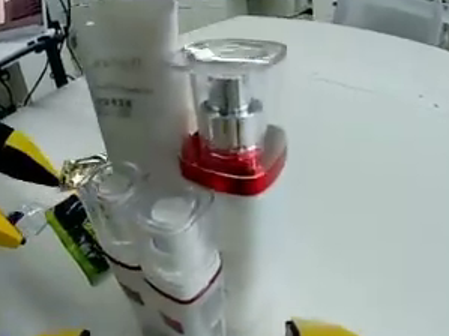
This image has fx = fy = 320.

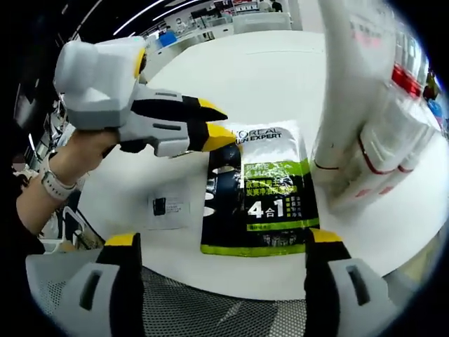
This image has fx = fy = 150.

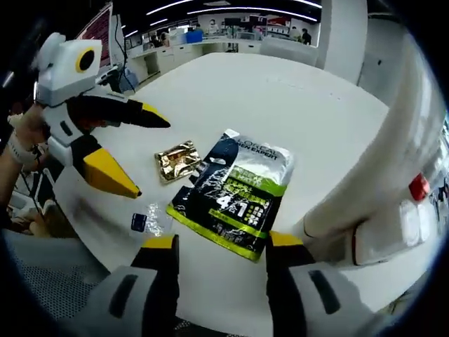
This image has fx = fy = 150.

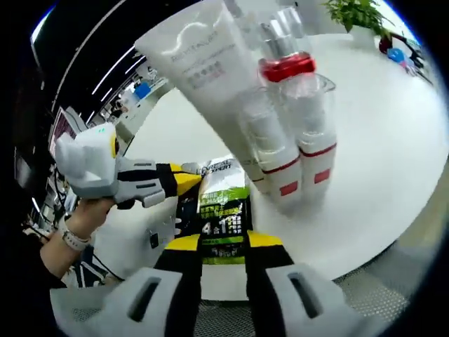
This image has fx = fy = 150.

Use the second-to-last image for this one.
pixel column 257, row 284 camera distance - 10.7 cm.
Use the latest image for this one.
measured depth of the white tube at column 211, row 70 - 7.1 cm.
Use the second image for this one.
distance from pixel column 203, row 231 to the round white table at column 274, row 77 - 30.0 cm.
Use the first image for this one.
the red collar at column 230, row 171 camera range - 11.1 cm.
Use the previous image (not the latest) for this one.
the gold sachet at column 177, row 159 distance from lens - 20.8 cm.
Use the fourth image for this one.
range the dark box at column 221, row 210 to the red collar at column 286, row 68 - 15.8 cm.
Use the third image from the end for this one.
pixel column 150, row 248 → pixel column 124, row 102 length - 16.1 cm.
